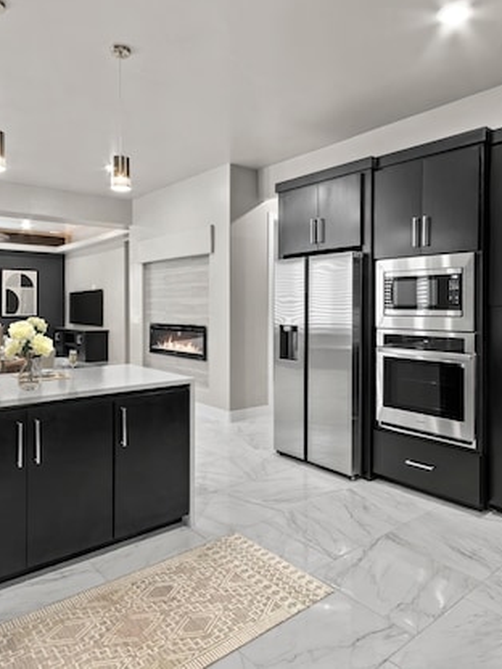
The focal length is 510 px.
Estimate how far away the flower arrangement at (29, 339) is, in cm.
276.6
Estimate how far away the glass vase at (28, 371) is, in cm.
282.2
